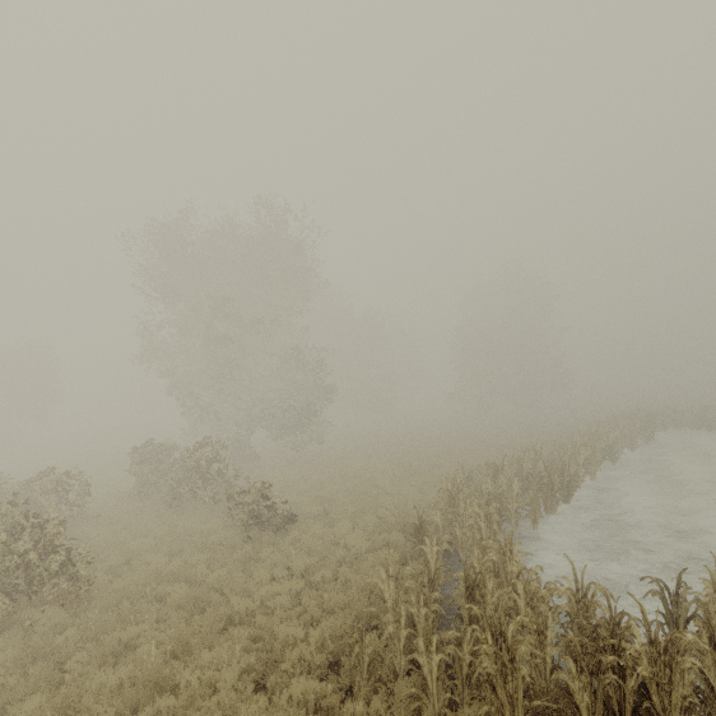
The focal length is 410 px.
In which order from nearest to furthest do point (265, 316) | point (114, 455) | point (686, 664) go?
1. point (686, 664)
2. point (265, 316)
3. point (114, 455)

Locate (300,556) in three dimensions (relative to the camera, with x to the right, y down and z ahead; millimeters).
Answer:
(-1647, 5725, 11581)

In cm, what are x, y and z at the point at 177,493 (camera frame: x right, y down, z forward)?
(-767, 585, 1753)

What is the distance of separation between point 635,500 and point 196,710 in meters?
16.7

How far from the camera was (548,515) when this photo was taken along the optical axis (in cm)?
1451

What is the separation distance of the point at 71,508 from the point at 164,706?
1289 cm

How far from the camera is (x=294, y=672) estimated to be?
6.74 metres

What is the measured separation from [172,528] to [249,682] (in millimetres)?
9531

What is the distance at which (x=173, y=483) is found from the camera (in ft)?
56.7

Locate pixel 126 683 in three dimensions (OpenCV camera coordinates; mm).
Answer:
(-3926, 5562, 6889)

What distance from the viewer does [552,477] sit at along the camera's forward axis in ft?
47.1

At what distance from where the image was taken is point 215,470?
17.1m

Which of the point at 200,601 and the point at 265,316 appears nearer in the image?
the point at 200,601

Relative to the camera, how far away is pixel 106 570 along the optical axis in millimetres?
11510

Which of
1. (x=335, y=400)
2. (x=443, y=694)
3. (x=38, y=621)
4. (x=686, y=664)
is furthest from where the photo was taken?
(x=335, y=400)

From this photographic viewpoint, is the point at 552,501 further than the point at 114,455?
No

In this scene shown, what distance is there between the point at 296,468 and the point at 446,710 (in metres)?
19.0

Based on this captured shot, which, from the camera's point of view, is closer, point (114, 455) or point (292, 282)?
point (292, 282)

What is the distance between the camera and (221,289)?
24.3m
